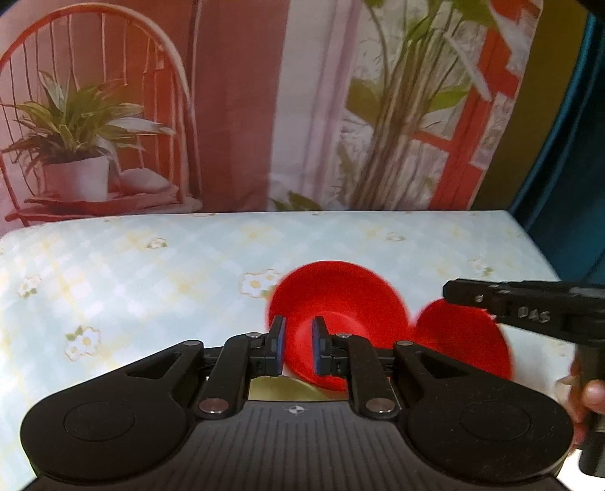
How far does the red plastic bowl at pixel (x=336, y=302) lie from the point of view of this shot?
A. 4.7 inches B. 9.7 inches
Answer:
B
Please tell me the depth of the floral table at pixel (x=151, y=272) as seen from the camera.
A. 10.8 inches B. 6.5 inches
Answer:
A
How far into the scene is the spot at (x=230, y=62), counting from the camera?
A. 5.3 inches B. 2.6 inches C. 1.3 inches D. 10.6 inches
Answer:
D
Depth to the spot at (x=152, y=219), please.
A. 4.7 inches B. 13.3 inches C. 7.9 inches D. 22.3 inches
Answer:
B
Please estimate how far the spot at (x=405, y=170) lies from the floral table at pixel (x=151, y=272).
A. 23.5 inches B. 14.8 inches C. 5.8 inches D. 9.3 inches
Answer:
B
